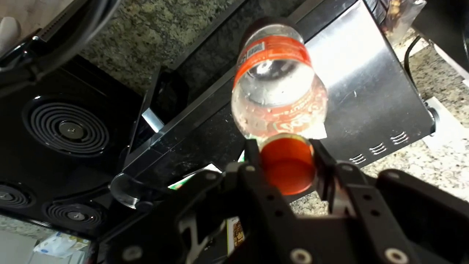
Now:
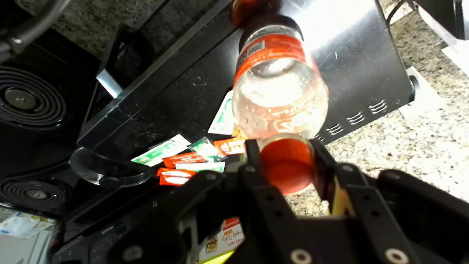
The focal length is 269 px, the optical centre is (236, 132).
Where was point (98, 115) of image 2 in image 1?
[141, 147]
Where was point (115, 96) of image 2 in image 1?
[156, 130]
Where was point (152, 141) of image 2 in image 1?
[187, 170]
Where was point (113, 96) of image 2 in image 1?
[155, 130]
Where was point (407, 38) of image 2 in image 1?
[427, 69]
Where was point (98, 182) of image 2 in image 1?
[134, 206]
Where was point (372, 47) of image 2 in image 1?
[389, 86]
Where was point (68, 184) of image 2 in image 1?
[103, 206]
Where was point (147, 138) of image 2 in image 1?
[183, 167]
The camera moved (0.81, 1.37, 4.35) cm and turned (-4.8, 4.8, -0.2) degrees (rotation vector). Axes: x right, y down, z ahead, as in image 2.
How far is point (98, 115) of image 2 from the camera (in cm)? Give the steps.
Same point in image 1: (141, 147)
Lens distortion: small
Without the rotation = (141, 147) rotated by (4.8, -4.8, 0.2) degrees = (115, 124)
Disparity in x = 115 - 98 = 17 px
Pixels from centre = 115 - 236 = -121 px
Depth = (focal length * move right - pixels from centre * move ahead) / disparity = (269 * 0.81 - (-121) * 4.35) / 17 = (217.89 - (-526.35)) / 17 = 744.24 / 17 = 43.8 cm
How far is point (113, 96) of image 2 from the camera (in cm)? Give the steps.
Same point in image 1: (155, 130)
Lens distortion: small
Without the rotation = (155, 130) rotated by (4.8, -4.8, 0.2) degrees = (129, 107)
Disparity in x = 129 - 113 = 16 px
Pixels from centre = 129 - 236 = -107 px
Depth = (focal length * move right - pixels from centre * move ahead) / disparity = (269 * 0.81 - (-107) * 4.35) / 16 = (217.89 - (-465.45)) / 16 = 683.34 / 16 = 42.7 cm
